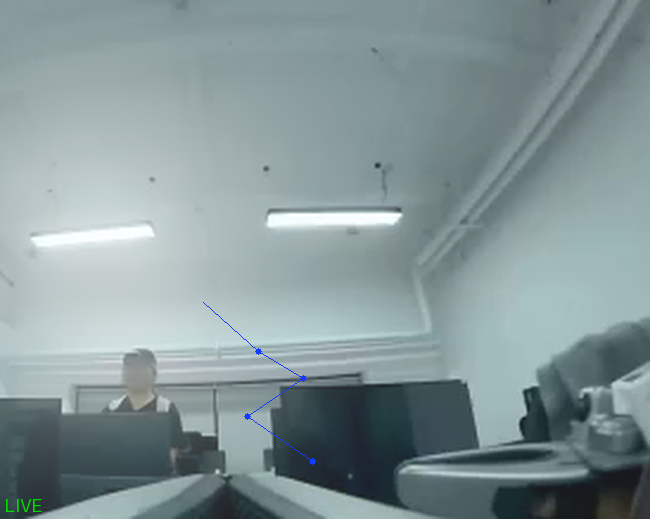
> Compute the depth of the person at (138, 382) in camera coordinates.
1.7 m.
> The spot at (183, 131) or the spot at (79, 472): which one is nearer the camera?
The spot at (79, 472).
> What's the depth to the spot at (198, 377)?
3.6 m.
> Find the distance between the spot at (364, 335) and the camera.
3.8 m.
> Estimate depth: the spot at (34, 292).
3.5 m.
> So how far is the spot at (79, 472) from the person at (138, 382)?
0.8 m.
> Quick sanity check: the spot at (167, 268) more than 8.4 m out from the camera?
Nope.
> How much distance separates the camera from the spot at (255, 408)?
3.7 m.
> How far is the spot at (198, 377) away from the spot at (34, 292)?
2.4 m.
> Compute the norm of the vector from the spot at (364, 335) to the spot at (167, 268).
2.4 m.
